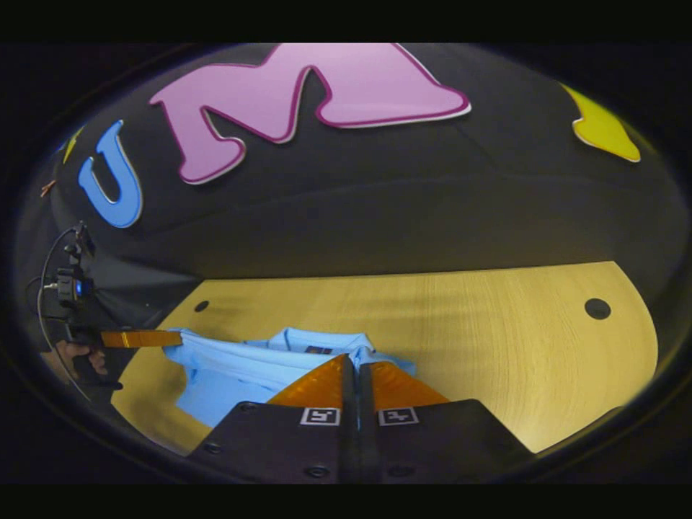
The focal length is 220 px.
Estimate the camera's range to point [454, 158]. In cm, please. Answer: about 20.7 cm
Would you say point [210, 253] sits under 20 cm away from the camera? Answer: nope
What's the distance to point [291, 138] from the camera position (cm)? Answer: about 21.1 cm
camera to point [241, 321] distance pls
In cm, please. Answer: about 43.0 cm
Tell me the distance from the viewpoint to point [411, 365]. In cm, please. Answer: about 25.5 cm
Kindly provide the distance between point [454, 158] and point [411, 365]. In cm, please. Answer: about 31.0 cm
